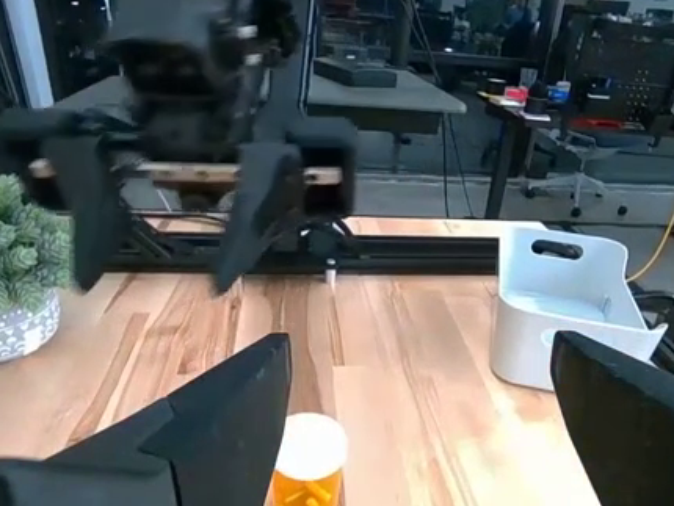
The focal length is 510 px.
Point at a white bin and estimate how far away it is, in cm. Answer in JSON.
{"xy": [563, 295], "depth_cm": 59.0}
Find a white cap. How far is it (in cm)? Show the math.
Pixel: (315, 444)
Opposite edges: (306, 480), (321, 416)
Size in pixels = √((321 − 306)² + (480 − 416)²) = 66 px
Actual size ≈ 4.0 cm
Distance = focal length × actual size ÷ size in pixels = 510 × 4.0 ÷ 66 = 30.9 cm
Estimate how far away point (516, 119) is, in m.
2.398
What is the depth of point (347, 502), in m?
0.333
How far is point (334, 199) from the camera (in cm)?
28.4
